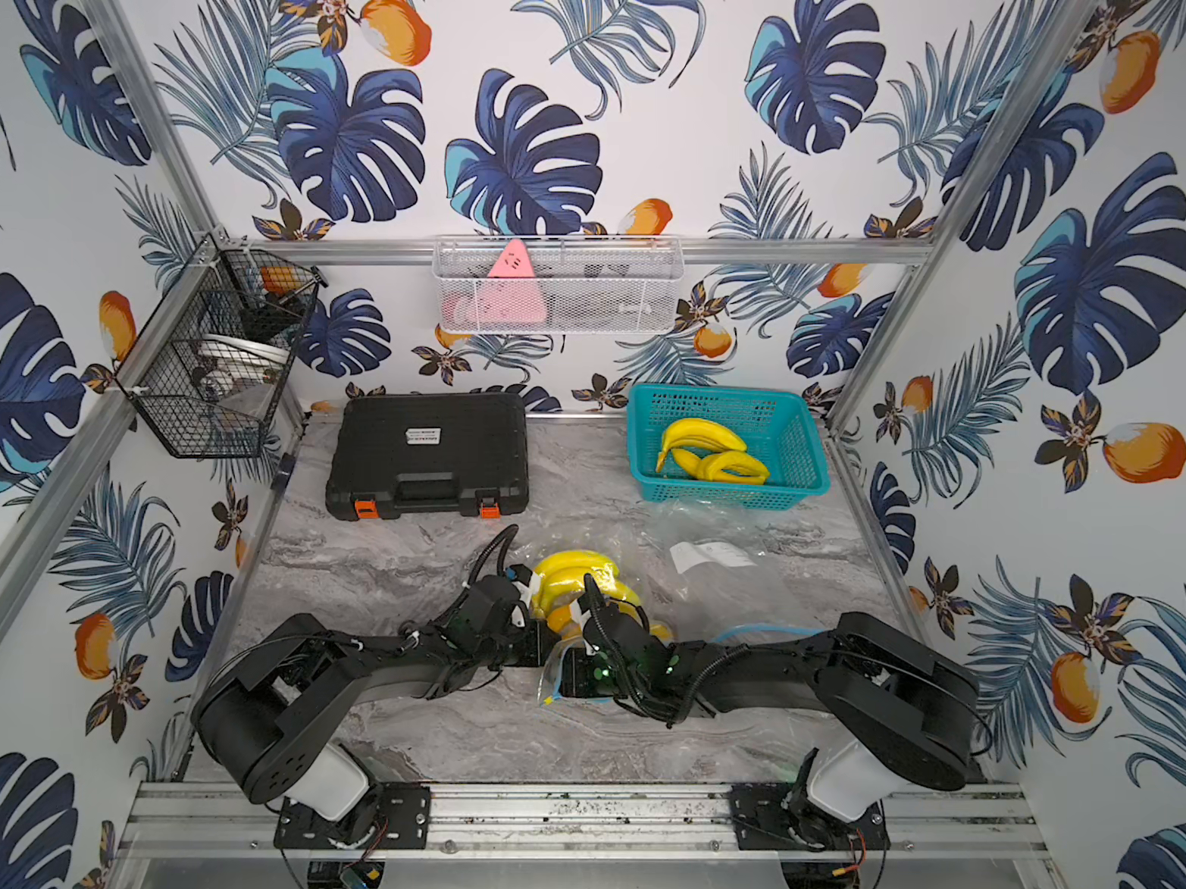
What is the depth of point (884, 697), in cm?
50.6
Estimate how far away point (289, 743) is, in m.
0.440
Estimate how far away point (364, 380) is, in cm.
121.6
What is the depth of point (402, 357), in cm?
116.7
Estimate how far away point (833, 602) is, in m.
0.968
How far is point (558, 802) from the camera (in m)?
0.776
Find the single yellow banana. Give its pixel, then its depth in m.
(728, 465), 1.054 m
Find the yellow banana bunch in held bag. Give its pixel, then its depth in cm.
(696, 433), 110.7 cm
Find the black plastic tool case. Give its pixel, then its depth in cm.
(435, 456), 108.2 cm
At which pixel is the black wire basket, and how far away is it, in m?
(237, 336), 0.824 m
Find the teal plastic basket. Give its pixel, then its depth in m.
(777, 428), 1.169 m
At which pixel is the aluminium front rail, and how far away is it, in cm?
(470, 824), 77.2 cm
